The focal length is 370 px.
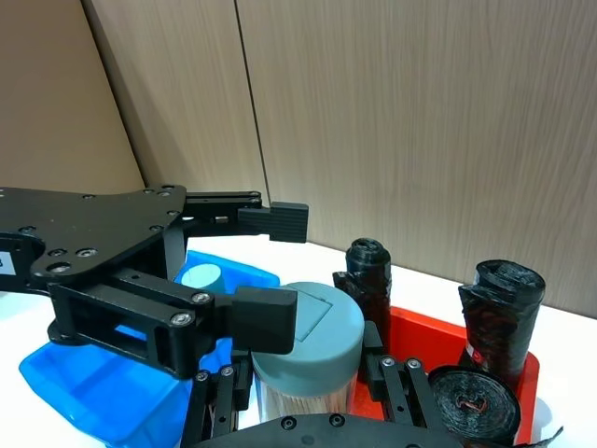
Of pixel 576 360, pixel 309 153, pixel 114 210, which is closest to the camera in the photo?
pixel 114 210

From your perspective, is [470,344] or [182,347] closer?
[182,347]

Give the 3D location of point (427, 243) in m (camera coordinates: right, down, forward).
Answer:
(0.185, 0.026, 0.520)

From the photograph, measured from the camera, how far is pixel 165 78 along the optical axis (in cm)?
67.6

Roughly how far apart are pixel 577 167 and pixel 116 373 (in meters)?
0.565

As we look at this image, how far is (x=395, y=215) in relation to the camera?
0.530 meters

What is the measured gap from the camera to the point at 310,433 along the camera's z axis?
101 mm

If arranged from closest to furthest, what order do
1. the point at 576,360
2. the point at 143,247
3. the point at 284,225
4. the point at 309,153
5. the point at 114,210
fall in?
the point at 143,247 → the point at 114,210 → the point at 284,225 → the point at 576,360 → the point at 309,153

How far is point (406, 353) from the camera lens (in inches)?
15.47

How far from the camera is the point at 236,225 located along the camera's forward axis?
0.610ft

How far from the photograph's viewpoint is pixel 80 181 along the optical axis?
76.0 centimetres

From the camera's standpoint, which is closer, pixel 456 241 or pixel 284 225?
pixel 284 225

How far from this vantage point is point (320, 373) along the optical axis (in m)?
0.129

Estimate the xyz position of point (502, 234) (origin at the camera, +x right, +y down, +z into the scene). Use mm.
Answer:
(254, 13, 452)

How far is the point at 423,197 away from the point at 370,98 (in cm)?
14.7

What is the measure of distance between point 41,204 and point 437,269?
497mm

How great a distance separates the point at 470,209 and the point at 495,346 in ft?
0.733

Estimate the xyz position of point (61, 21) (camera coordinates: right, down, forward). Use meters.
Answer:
(-0.438, -0.376, 0.675)

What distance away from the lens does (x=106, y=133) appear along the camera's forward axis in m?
0.782

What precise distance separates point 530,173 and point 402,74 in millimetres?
182

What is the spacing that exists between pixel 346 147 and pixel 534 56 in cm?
24.1

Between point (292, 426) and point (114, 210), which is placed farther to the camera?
point (114, 210)

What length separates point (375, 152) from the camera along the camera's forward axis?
50.1 centimetres
